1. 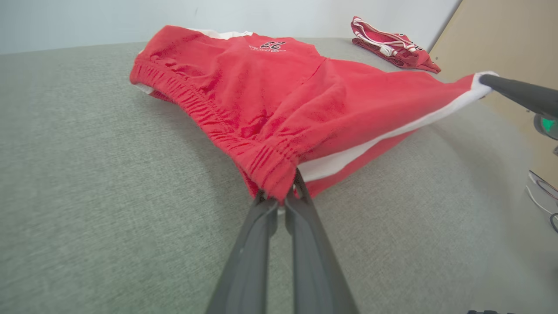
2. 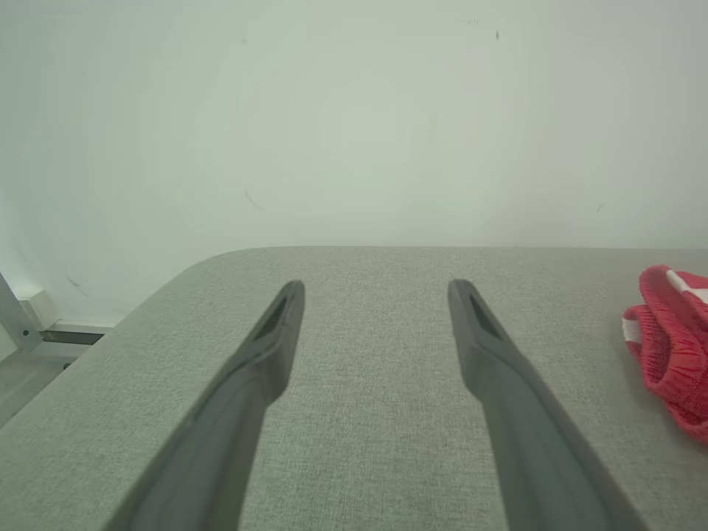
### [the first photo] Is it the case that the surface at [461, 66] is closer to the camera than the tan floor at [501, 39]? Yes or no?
no

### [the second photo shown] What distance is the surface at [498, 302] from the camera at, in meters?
0.322 meters

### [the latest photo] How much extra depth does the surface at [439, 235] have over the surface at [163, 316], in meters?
0.248 meters

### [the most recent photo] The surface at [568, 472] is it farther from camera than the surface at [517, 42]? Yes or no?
no

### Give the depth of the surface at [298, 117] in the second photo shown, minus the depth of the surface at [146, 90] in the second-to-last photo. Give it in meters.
0.391 meters

